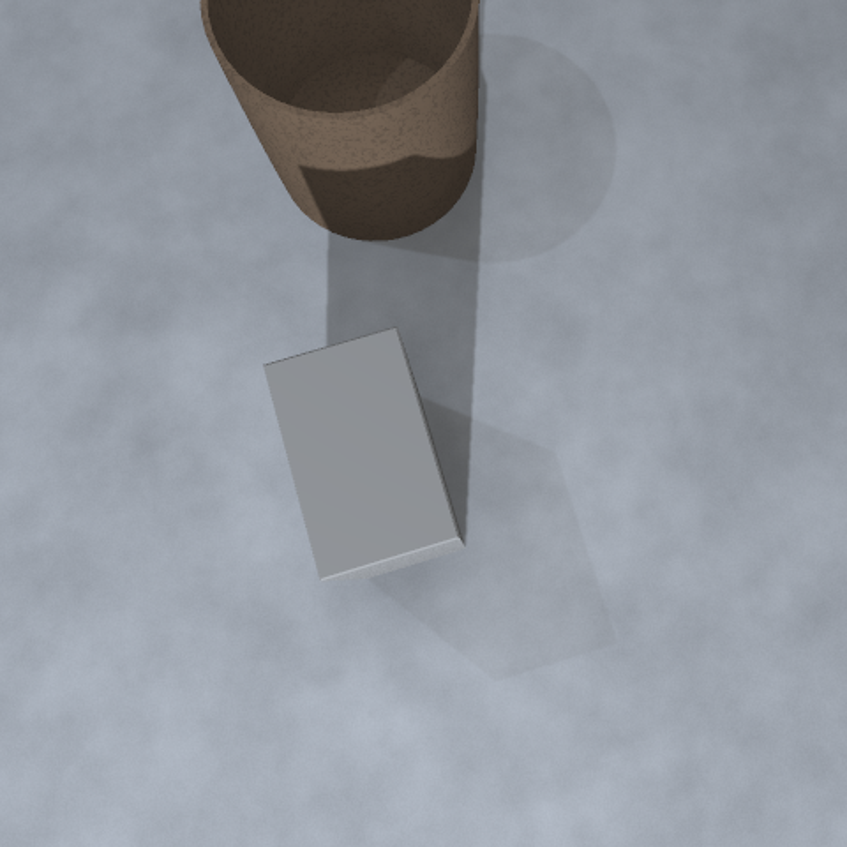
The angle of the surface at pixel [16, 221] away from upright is 90 degrees.
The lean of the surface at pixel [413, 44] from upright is 1 degree.
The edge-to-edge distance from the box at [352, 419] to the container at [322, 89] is 8.1 cm.
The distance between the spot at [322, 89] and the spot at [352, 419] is 22.6 cm.
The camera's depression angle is 79 degrees.
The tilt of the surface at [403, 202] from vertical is 1 degree.
